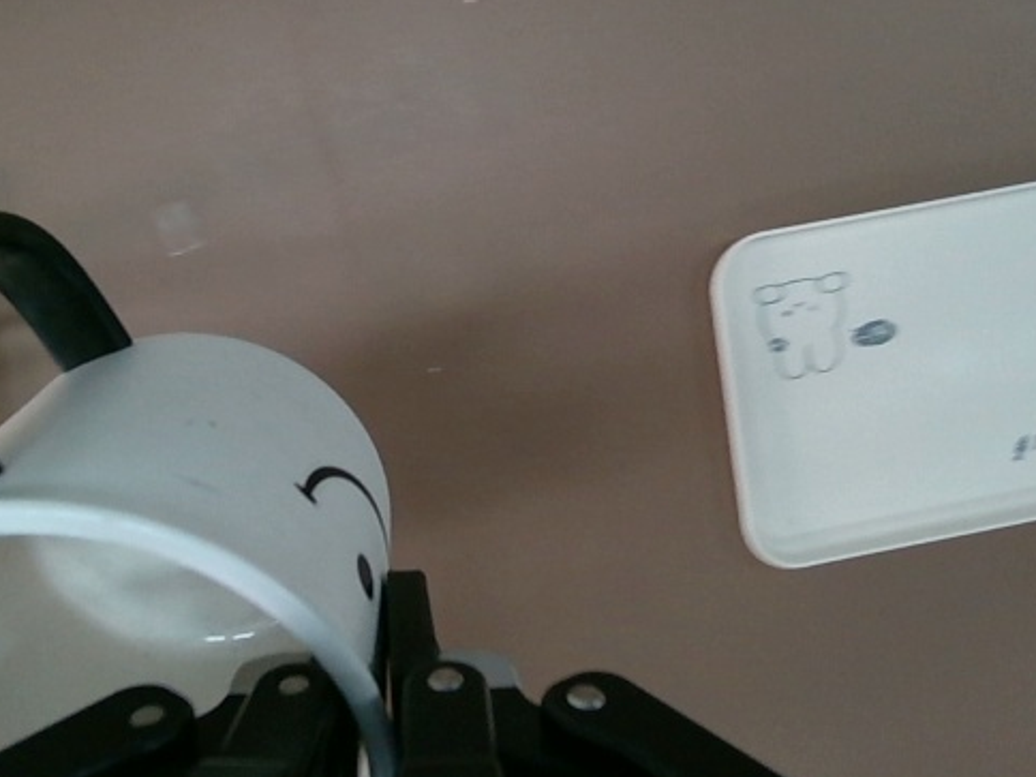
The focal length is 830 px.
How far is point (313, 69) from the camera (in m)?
0.487
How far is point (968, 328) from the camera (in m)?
0.527
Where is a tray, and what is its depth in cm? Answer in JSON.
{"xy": [917, 354], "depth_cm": 52.7}
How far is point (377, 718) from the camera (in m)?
0.120
